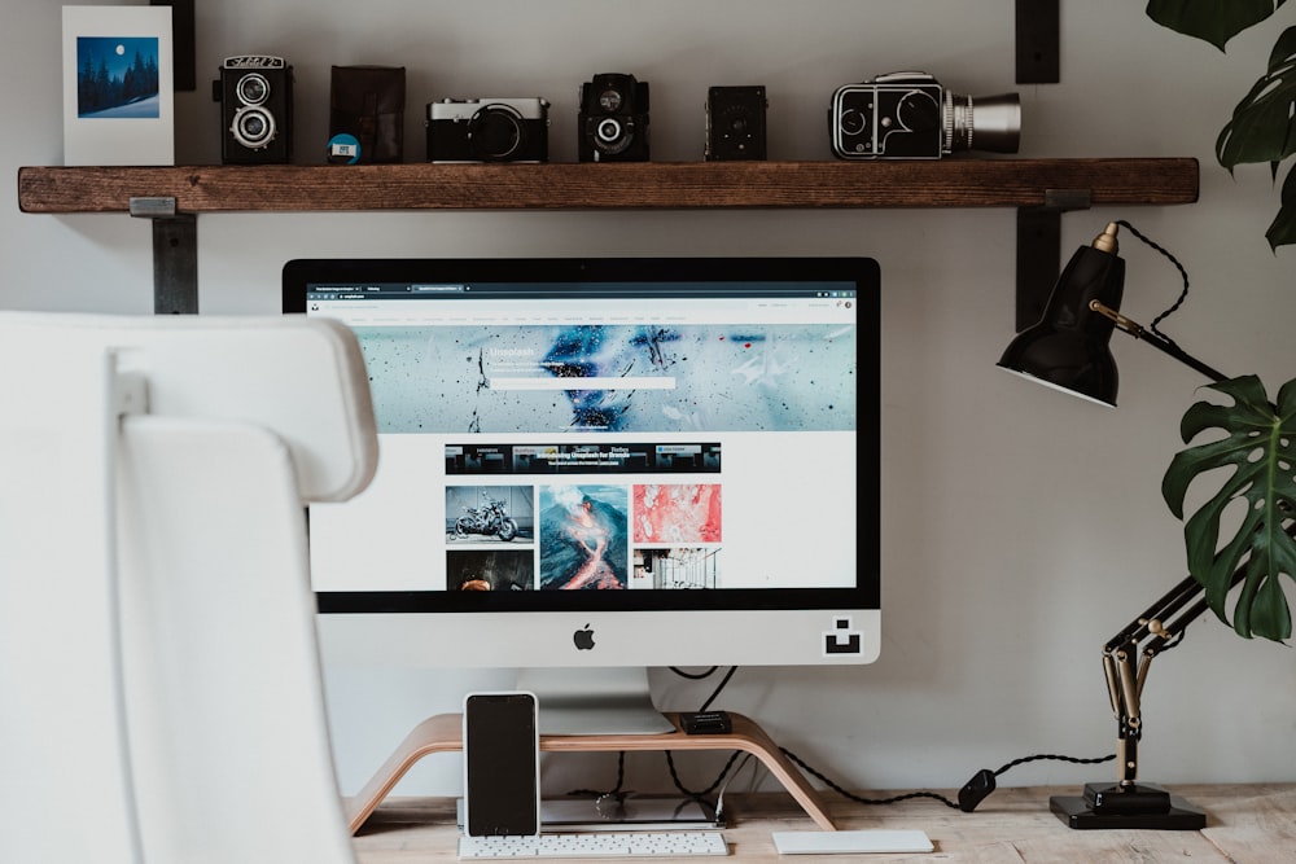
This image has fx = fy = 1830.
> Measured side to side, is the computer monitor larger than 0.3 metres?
Yep
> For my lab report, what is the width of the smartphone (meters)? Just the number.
0.08
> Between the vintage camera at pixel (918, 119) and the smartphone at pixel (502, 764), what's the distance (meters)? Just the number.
0.82
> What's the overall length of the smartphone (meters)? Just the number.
0.15
